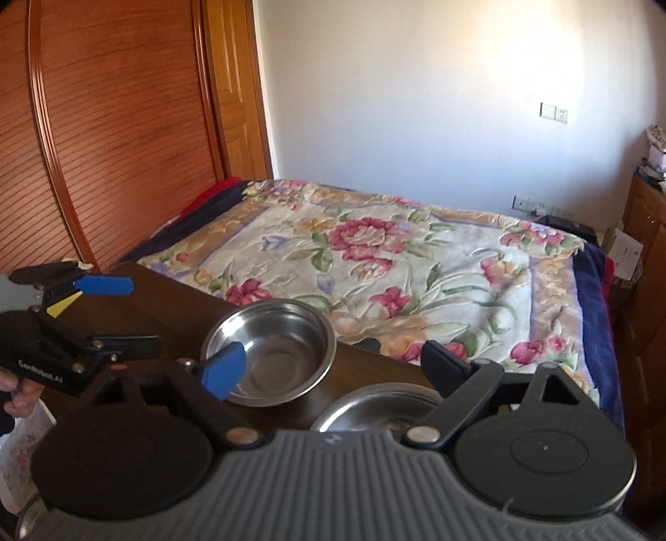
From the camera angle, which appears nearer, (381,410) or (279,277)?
(381,410)

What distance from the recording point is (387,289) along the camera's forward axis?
818 millimetres

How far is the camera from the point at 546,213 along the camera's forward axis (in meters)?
1.549

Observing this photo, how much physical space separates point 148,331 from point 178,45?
113.5 cm

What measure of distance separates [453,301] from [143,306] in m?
0.698

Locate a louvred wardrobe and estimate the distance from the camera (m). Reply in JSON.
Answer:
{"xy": [104, 146], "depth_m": 0.747}

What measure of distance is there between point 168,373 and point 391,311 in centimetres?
70.6

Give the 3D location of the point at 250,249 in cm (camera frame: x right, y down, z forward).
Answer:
(-28.6, -8.1, 100.1)

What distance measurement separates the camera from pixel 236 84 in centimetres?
174.3

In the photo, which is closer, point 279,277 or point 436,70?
point 279,277

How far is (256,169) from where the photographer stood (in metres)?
2.193

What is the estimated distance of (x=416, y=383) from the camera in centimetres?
28.1

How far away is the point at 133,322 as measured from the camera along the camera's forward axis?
0.375 m

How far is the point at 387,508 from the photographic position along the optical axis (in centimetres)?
3.8

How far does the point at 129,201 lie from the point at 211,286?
0.481 m

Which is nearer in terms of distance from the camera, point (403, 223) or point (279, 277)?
point (279, 277)

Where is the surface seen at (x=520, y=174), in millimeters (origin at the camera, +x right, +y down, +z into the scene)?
(1086, -586, 1520)

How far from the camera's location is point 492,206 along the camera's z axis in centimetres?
171.7
